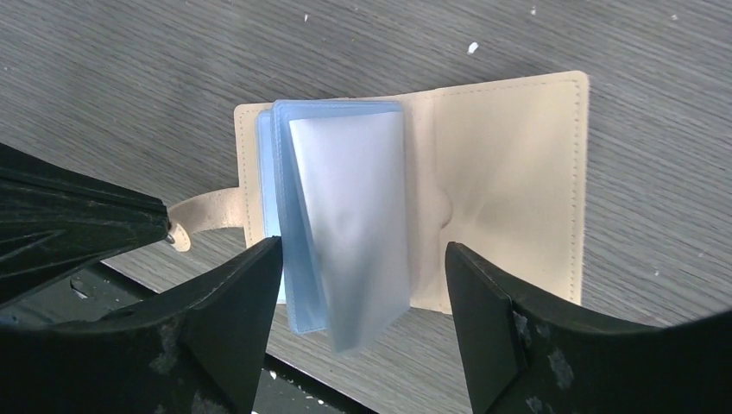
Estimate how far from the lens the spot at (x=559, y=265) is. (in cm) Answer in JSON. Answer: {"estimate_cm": 17.4}
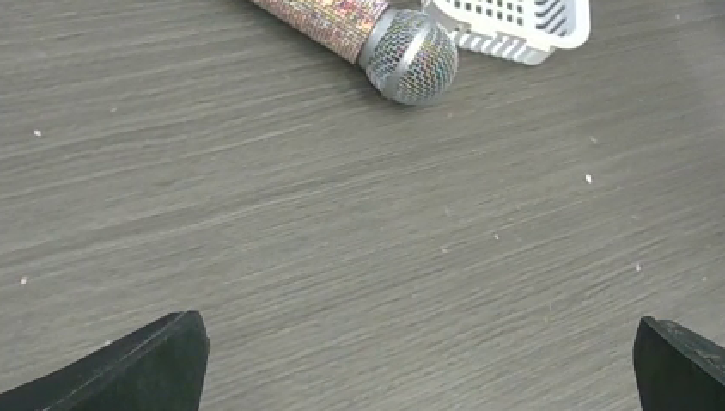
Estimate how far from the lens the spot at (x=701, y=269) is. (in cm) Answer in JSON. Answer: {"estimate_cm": 44.9}
